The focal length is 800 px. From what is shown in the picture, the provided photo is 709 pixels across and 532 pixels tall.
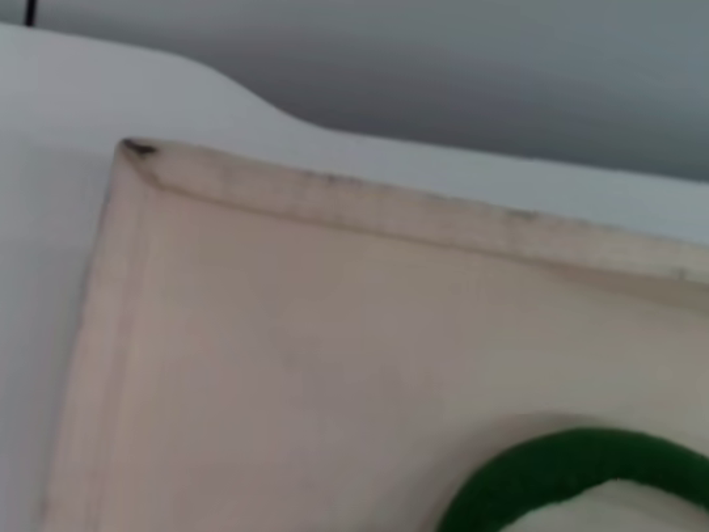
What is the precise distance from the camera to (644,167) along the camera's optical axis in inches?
17.53

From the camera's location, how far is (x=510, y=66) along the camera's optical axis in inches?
15.88

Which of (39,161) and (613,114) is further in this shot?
(613,114)

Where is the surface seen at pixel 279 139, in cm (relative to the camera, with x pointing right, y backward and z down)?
(-3.1, -33.5, -5.3)

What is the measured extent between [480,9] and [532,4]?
25mm

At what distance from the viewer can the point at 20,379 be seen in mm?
268

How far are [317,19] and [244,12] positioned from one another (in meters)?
0.034

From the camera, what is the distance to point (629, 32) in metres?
0.399

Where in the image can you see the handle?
(562, 471)

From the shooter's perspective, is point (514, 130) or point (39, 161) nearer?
point (39, 161)

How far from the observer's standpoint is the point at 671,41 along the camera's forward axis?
0.404m

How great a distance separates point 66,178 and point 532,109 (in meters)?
0.237

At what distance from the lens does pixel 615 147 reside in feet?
1.431

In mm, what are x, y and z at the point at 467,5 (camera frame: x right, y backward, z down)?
(53, -381, -123)

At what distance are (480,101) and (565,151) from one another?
59mm

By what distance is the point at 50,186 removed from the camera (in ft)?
0.977

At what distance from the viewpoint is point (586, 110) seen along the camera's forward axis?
42.2cm
